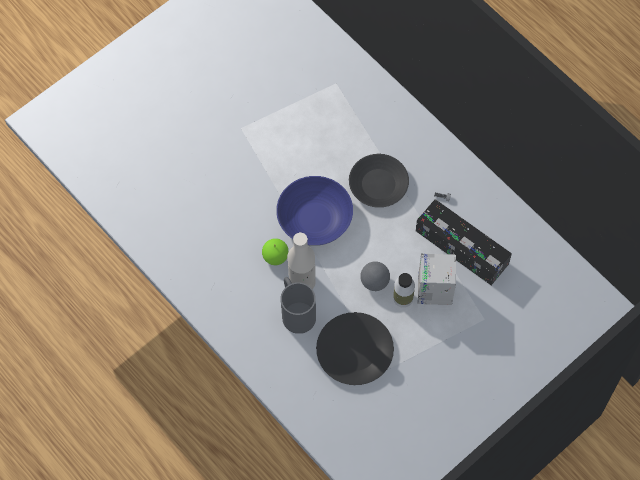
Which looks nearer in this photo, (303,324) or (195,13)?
(303,324)

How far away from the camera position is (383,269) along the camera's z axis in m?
3.309

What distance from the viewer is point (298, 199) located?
343.9cm

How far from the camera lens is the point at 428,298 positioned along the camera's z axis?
3.307 metres

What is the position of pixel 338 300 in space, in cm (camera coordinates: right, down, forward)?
(4.2, 13.6, 334.6)

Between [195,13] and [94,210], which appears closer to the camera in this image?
[94,210]

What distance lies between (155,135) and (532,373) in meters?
1.045

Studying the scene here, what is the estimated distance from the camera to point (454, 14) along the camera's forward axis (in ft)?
11.231

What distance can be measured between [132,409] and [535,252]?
1240 millimetres

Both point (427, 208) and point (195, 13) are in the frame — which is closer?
point (427, 208)

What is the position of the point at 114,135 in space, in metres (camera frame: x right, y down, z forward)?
(-0.487, -0.248, 3.526)

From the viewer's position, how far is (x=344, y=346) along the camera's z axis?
3.295 metres

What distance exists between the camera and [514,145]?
3620 mm

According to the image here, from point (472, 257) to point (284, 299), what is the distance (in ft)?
1.412

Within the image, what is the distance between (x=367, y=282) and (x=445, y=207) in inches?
9.95

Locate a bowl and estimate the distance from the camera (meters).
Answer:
(315, 209), 3.436 meters

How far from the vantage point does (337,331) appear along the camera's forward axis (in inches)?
130.15

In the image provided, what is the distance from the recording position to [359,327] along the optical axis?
3.311 m
